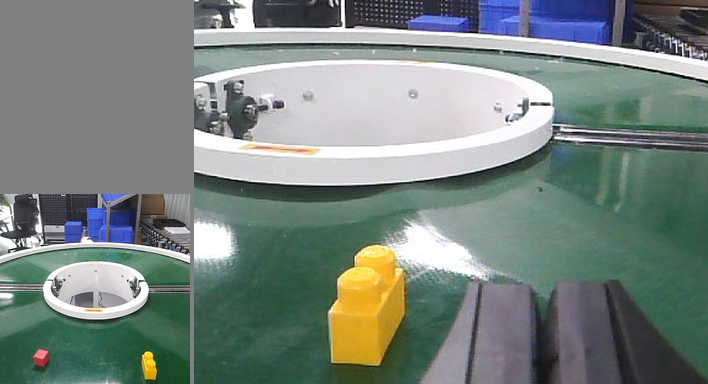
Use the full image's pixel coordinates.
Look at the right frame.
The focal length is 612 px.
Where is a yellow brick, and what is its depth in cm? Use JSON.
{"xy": [367, 307], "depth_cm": 39.1}
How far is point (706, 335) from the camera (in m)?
0.442
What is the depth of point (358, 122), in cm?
120.5
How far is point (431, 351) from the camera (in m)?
0.396
